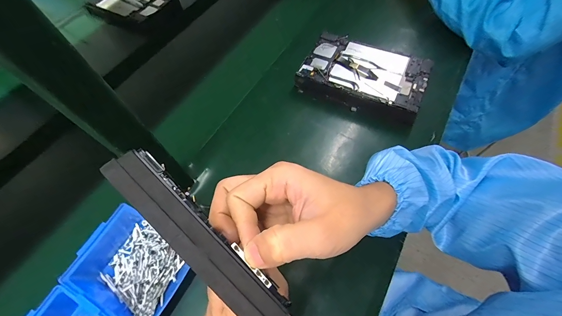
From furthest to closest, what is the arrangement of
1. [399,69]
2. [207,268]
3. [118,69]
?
[118,69]
[399,69]
[207,268]

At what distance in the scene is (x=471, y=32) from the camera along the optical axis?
20.45 inches

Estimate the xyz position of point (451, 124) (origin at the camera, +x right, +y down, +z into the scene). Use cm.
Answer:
(53.8, -10.4, 78.8)

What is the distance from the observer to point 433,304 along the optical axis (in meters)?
0.44

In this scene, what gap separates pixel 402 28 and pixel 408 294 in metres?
0.60

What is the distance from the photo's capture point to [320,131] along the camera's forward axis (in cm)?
49.8

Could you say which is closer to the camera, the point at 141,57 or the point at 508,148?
the point at 141,57

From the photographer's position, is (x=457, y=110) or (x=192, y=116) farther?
(x=457, y=110)

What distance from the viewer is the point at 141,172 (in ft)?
0.53

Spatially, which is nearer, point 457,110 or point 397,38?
point 397,38

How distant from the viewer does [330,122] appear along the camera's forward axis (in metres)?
0.51

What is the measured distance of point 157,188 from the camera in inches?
6.36

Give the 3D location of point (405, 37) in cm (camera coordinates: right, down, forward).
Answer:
(30.7, -29.7, 61.8)

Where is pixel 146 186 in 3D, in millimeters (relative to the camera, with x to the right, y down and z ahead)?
(-86, 18, 160)

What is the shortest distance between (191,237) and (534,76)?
0.77m

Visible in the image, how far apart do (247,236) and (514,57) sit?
64.7 centimetres

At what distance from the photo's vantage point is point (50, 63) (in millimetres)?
195

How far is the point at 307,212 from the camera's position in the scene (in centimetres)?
17.7

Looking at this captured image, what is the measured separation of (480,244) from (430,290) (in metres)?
0.27

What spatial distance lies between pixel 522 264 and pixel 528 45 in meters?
0.45

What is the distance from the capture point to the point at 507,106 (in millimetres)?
681

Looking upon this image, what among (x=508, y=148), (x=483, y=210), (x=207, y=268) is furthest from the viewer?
(x=508, y=148)

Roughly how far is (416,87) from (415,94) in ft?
0.06
